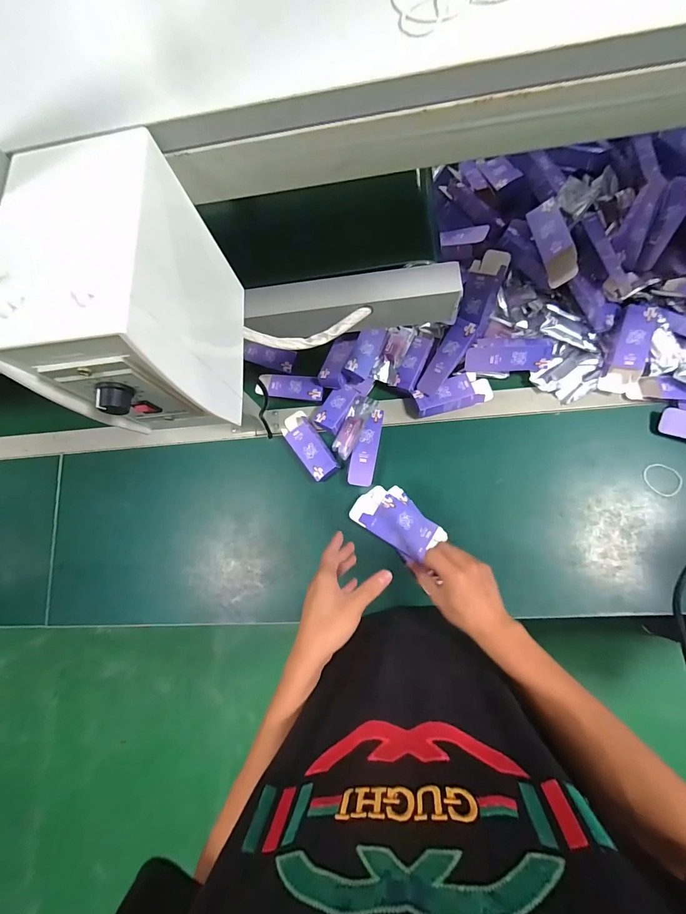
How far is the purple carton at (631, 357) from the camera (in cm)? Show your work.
Edge pixels: (639, 304), (619, 395)
Physical size ≈ 16.3 cm
Size in pixels = sqrt((639 - 619)^2 + (395 - 304)^2) = 93 px
Focal length ≈ 370 px
Distance from the camera = focal length * physical size / size in pixels = 370 * 16.3 / 93 = 64.8 cm
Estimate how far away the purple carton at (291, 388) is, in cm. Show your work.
Edge pixels: (262, 384), (323, 389)
Physical size ≈ 12.3 cm
Size in pixels = sqrt((323 - 262)^2 + (389 - 384)^2) = 61 px
Distance from the camera = focal length * physical size / size in pixels = 370 * 12.3 / 61 = 74.6 cm
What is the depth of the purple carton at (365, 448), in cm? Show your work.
Edge pixels: (376, 408), (362, 487)
Physical size ≈ 15.0 cm
Size in pixels = sqrt((376 - 362)^2 + (487 - 408)^2) = 80 px
Distance from the camera = focal length * physical size / size in pixels = 370 * 15.0 / 80 = 69.4 cm
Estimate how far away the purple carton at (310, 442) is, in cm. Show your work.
Edge pixels: (288, 417), (329, 475)
Physical size ≈ 13.8 cm
Size in pixels = sqrt((329 - 288)^2 + (475 - 417)^2) = 71 px
Distance from the camera = focal length * physical size / size in pixels = 370 * 13.8 / 71 = 71.9 cm
